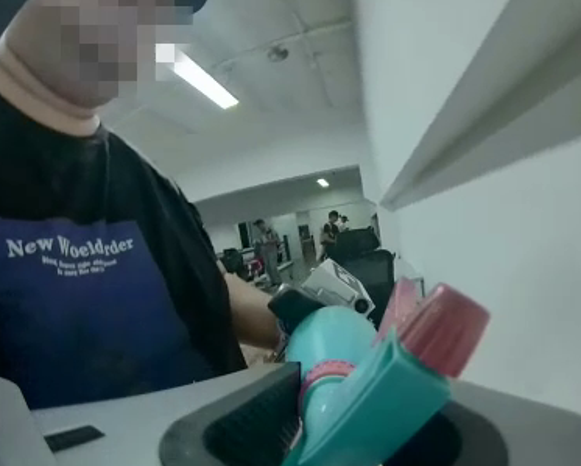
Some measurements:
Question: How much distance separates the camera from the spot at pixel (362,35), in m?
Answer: I'd estimate 1.399 m.

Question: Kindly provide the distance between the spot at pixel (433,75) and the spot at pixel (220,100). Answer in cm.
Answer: It's about 253.2 cm.

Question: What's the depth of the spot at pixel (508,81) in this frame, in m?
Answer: It's about 0.315 m away.

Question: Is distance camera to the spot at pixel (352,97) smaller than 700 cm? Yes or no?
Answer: Yes

